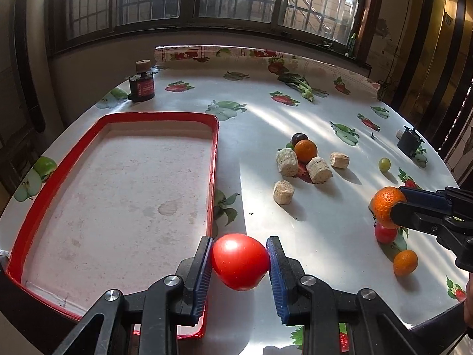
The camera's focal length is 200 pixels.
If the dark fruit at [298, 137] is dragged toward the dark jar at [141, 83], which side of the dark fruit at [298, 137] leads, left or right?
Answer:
Left
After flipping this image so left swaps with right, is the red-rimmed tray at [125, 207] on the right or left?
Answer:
Right
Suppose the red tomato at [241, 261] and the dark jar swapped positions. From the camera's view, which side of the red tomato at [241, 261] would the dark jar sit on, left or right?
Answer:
Right
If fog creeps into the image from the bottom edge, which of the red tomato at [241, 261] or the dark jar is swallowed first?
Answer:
The red tomato
